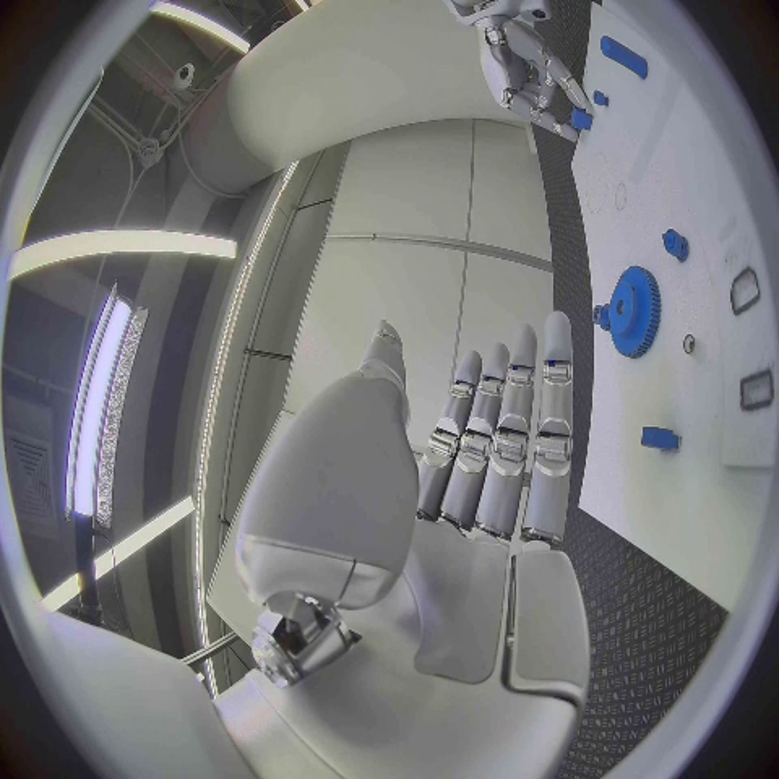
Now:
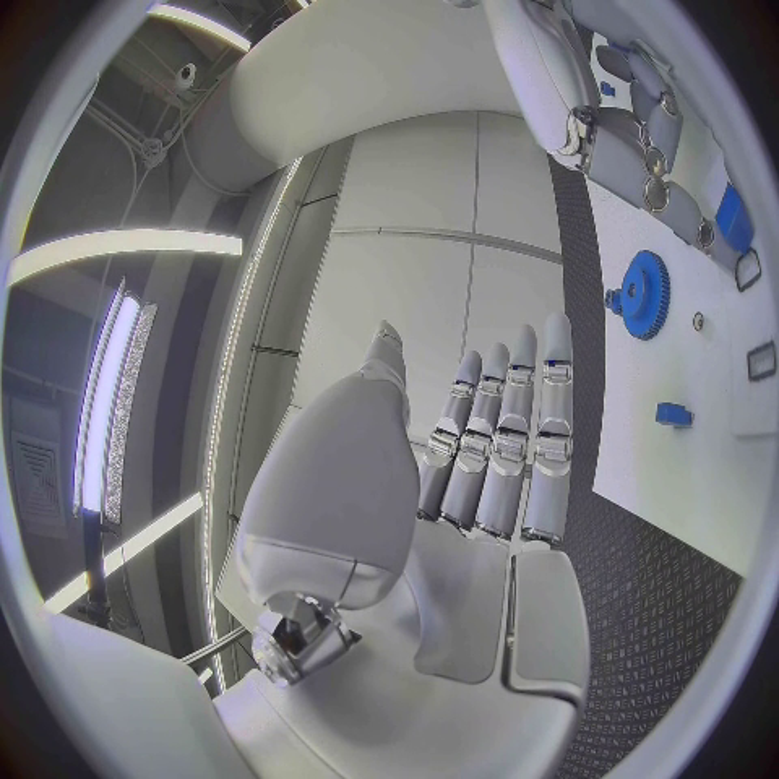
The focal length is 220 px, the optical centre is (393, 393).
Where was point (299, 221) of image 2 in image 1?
[294, 225]
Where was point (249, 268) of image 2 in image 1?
[243, 271]
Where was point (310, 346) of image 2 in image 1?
[303, 350]
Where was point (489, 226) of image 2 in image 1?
[481, 234]
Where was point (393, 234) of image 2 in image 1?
[387, 241]
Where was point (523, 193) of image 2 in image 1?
[516, 202]
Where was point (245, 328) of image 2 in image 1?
[239, 331]
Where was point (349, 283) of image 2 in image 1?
[343, 288]
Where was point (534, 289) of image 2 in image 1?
[526, 297]
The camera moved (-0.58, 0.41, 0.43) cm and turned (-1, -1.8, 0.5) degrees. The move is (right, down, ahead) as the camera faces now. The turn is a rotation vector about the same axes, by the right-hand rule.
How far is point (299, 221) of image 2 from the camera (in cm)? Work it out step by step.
Match in image 1: (294, 225)
Lens distortion: too large to triangulate
Estimated depth ≈ 150.8 cm
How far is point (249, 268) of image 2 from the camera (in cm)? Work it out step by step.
Match in image 1: (243, 271)
Lens distortion: too large to triangulate
Estimated depth ≈ 125.5 cm
